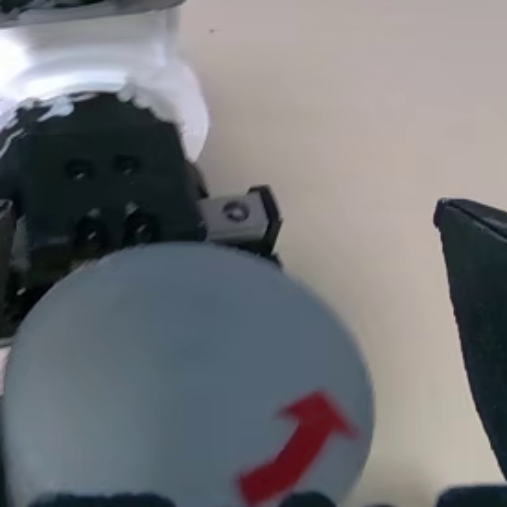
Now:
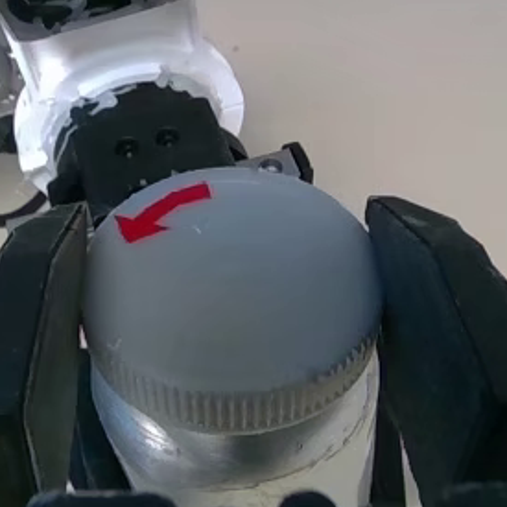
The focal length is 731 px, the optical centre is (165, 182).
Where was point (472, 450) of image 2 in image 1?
on the gripper
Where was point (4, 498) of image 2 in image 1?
on the gripper
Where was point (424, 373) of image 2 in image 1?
on the gripper
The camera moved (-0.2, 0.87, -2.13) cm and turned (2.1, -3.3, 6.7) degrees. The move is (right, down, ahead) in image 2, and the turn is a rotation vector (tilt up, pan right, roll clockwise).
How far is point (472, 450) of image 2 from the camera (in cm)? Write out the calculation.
Same point in image 1: it moves with the camera, so can't triangulate
Depth by eye ≈ 8.3 cm
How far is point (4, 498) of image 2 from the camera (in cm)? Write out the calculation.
Same point in image 1: it moves with the camera, so can't triangulate
Depth by eye ≈ 7.9 cm
